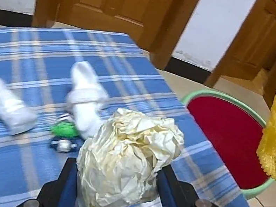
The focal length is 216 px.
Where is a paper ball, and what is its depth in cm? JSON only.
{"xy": [128, 160], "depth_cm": 9.6}
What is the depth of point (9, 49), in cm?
30.8
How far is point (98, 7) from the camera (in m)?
1.46
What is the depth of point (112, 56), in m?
0.38
